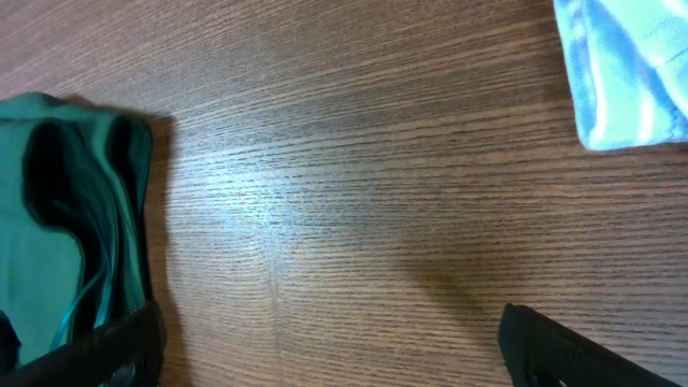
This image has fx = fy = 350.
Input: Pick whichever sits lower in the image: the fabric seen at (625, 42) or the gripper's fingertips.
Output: The gripper's fingertips.
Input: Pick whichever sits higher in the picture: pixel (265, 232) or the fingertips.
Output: Pixel (265, 232).
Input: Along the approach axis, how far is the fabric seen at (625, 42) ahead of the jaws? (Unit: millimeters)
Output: 26 millimeters.
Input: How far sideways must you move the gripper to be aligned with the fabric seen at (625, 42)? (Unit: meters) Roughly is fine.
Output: Right by 0.07 meters.
